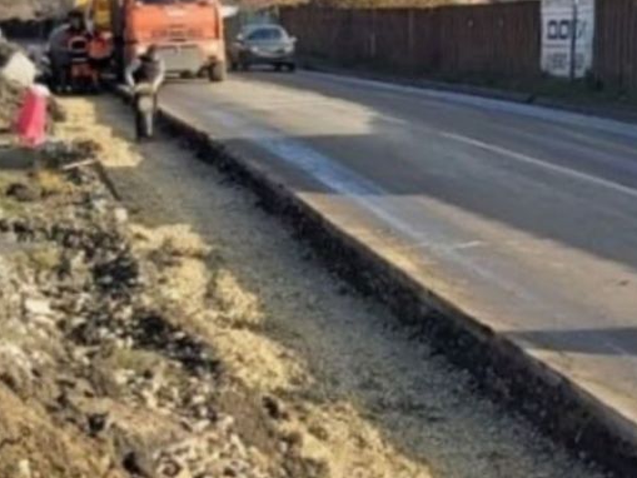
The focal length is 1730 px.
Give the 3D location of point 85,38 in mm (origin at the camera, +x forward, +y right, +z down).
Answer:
(38917, -5171, -4480)

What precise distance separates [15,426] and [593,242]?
282 inches

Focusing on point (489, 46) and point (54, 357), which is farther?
point (489, 46)

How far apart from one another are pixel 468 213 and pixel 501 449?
7009mm

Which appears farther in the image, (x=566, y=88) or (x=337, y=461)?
(x=566, y=88)

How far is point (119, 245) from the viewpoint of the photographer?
12813mm

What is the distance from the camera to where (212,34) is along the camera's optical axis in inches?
1486

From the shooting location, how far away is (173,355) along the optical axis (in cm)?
914

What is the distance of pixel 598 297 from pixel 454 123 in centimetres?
1500

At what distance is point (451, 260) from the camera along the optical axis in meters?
11.8

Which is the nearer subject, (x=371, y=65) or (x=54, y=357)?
(x=54, y=357)

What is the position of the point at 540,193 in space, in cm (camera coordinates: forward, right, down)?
(1576, 203, -42)

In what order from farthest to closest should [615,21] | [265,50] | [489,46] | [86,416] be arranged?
[265,50], [489,46], [615,21], [86,416]

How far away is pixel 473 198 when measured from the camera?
15443mm

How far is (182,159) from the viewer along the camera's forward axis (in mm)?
20776

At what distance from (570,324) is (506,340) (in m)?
0.75

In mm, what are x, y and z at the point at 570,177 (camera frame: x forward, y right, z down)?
(17122, 2507, -616)

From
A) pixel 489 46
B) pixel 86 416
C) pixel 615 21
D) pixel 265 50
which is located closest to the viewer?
pixel 86 416

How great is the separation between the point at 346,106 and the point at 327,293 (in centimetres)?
1787

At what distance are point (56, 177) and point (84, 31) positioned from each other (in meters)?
21.9

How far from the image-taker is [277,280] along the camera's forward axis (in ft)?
38.6

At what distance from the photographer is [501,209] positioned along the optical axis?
1461 cm

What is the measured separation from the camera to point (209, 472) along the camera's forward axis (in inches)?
264
